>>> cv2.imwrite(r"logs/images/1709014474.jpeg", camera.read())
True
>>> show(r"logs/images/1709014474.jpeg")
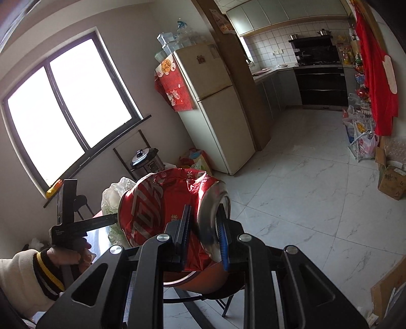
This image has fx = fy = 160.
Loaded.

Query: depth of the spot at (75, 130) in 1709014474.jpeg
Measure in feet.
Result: 4.0 ft
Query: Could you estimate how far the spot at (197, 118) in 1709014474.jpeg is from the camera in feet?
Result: 4.7 ft
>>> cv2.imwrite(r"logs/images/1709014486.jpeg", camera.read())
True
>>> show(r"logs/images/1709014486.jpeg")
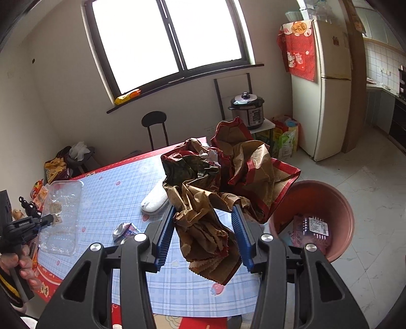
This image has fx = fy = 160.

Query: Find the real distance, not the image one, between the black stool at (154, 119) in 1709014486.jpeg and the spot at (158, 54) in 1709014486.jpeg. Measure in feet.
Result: 2.2 ft
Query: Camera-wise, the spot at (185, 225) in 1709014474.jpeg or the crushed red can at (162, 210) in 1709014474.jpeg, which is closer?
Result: the spot at (185, 225) in 1709014474.jpeg
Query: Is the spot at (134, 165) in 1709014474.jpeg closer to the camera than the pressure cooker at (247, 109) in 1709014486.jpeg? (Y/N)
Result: N
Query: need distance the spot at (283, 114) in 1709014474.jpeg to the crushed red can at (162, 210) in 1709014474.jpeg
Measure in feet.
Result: 9.5 ft
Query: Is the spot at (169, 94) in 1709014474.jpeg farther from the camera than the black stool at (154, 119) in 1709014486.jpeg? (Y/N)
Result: Y
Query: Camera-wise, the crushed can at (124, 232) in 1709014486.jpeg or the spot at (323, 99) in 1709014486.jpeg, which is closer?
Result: the crushed can at (124, 232) in 1709014486.jpeg
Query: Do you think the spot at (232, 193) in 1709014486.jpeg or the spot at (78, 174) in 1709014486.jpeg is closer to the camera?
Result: the spot at (232, 193) in 1709014486.jpeg
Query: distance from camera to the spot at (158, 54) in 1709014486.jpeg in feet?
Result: 3.8 ft
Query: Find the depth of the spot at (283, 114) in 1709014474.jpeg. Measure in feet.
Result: 7.9 ft
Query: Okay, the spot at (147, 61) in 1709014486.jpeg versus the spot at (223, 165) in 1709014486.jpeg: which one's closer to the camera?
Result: the spot at (223, 165) in 1709014486.jpeg
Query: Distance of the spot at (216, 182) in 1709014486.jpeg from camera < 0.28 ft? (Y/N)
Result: N
